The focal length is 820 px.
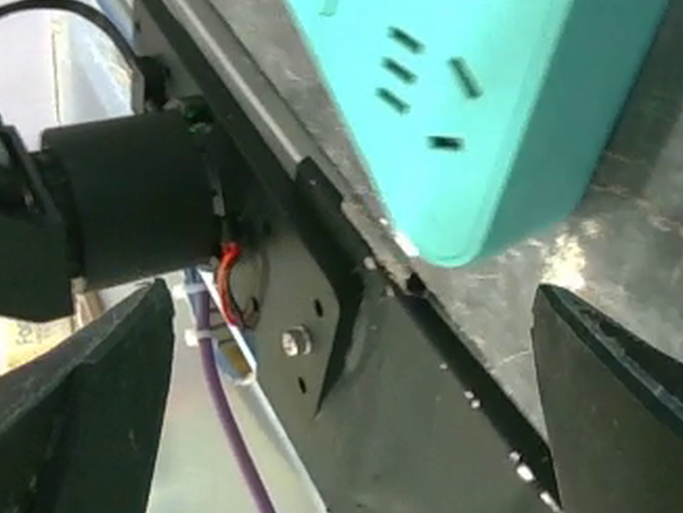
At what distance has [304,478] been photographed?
0.326 m

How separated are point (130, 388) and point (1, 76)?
541 millimetres

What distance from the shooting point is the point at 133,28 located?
14.69 inches

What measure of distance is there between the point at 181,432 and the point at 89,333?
0.390 meters

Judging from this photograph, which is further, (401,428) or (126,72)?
(126,72)

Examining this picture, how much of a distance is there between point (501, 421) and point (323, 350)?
0.248 ft

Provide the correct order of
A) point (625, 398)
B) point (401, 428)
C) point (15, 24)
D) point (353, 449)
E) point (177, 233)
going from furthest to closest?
point (15, 24)
point (177, 233)
point (353, 449)
point (401, 428)
point (625, 398)

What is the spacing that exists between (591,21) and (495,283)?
86 millimetres

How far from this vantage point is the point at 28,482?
8.8 centimetres

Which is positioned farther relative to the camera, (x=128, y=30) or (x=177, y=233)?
(x=128, y=30)

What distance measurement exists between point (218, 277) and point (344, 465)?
0.085 m

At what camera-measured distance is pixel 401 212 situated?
0.528 ft

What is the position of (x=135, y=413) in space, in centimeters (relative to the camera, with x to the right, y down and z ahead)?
(-3.1, 2.4, 12.7)

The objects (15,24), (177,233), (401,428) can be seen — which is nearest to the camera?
(401,428)

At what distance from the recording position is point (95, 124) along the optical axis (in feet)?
0.985

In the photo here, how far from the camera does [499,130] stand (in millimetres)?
132

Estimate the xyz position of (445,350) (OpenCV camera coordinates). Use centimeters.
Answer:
(2.8, 2.5, 22.2)

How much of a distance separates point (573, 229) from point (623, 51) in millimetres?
45

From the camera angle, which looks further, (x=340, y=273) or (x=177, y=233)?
(x=177, y=233)

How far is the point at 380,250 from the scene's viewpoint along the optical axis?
23.9cm

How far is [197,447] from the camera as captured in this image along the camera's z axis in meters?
0.471

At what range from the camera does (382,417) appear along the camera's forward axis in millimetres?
255

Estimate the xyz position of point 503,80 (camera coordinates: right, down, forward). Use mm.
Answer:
(26, -28, 127)
